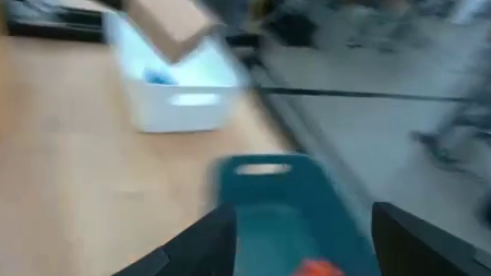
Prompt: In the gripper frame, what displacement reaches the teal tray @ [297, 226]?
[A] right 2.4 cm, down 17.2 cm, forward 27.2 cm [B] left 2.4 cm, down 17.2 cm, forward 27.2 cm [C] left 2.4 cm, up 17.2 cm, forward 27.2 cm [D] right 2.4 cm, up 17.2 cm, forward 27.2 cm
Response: [A] right 2.4 cm, down 17.2 cm, forward 27.2 cm

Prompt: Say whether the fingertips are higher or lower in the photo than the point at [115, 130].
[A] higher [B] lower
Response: [B] lower

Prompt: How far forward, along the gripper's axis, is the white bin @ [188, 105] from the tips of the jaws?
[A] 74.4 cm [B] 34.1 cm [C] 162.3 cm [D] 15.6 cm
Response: [B] 34.1 cm

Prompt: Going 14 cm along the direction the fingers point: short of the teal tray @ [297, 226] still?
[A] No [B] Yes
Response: [B] Yes

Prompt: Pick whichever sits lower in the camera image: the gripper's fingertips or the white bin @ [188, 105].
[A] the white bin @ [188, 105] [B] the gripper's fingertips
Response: [B] the gripper's fingertips

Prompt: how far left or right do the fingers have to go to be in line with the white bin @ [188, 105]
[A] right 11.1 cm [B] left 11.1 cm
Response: [B] left 11.1 cm

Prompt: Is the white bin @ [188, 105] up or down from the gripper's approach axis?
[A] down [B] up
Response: [A] down

